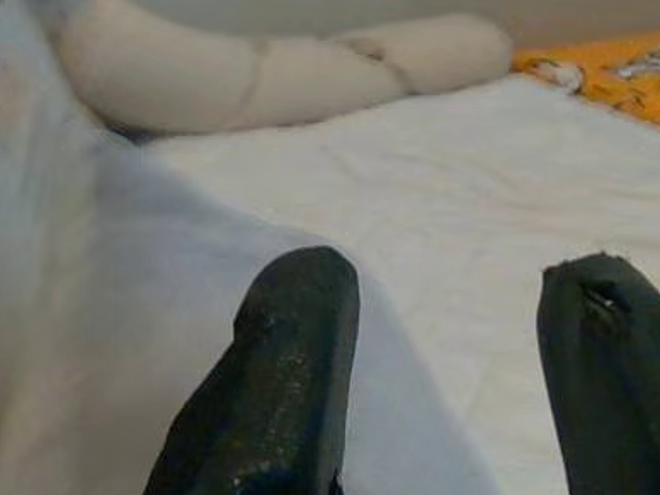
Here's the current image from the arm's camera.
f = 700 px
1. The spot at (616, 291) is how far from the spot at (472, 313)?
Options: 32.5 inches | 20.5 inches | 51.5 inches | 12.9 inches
20.5 inches
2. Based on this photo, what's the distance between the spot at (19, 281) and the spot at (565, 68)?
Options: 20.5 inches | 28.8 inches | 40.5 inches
40.5 inches
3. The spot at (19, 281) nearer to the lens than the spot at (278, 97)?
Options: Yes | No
Yes
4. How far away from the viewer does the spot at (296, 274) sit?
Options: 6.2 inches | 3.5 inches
3.5 inches
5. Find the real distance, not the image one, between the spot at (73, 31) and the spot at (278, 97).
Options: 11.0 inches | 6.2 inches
11.0 inches
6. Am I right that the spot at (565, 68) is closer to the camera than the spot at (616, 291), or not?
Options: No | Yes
No
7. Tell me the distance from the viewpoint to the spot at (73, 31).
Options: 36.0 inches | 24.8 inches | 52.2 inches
36.0 inches
